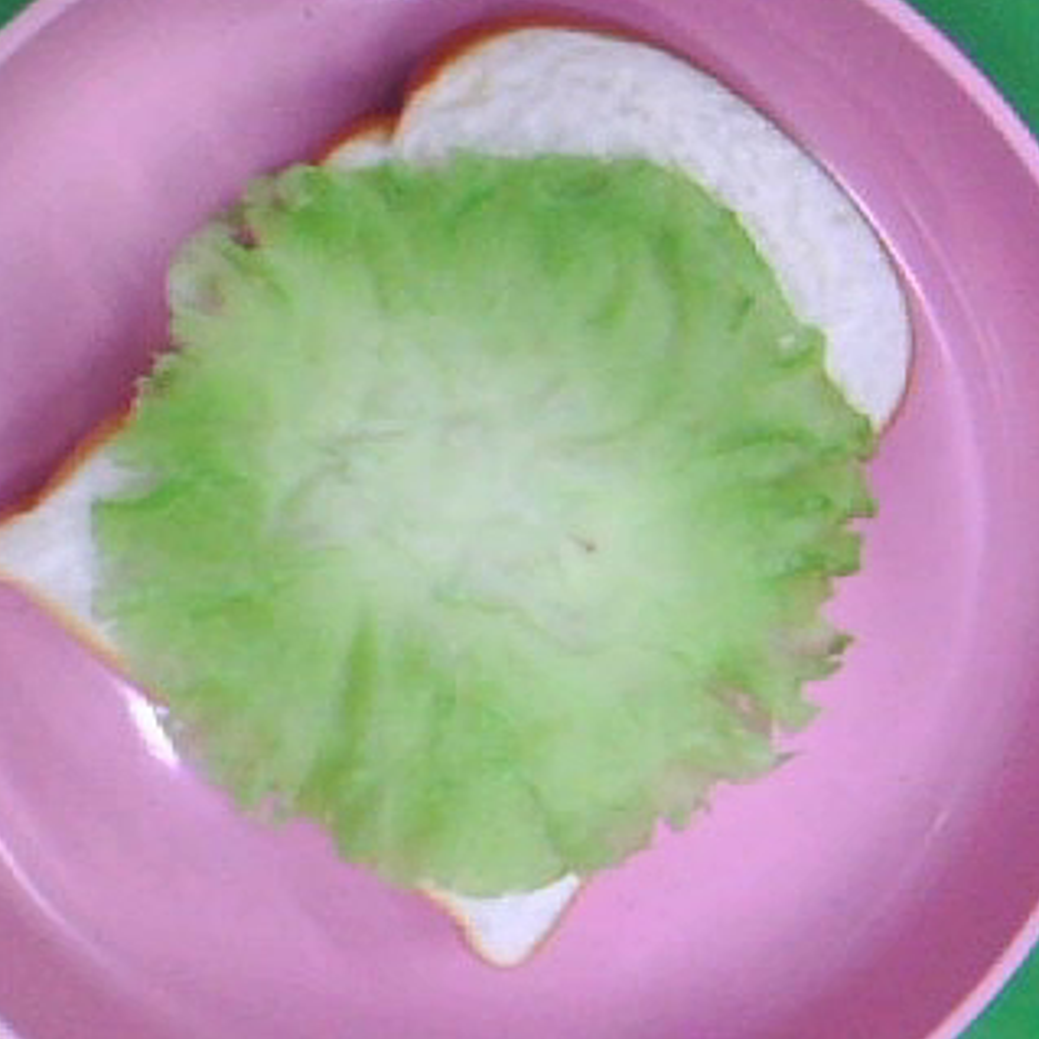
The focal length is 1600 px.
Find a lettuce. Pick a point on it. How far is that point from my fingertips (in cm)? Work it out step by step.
Where the fingertips would meet: pixel (423, 875), depth ≈ 12.1 cm
Lettuce: pixel (480, 509), depth ≈ 24.5 cm
Forward = object depth - fingertip depth = 24.5 - 12.1 = 12.4 cm
Right of the fingertips ≈ 0.9 cm
Down from the fingertips ≈ -2.3 cm
Total distance = √(forward² + right² + down²) = √(12.4² + 0.9² + (-2.3)²) = 12.6 cm
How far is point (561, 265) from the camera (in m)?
0.24
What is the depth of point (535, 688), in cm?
24.8
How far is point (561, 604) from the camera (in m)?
0.25
